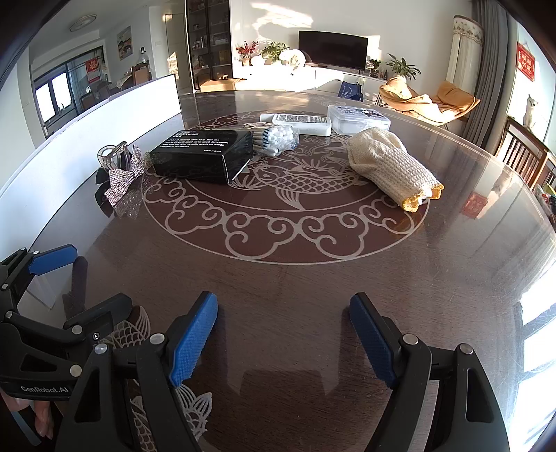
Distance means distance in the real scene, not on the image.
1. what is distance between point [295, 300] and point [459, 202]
23.5 cm.
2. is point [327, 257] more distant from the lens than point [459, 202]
No.
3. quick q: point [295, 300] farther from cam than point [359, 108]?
No.
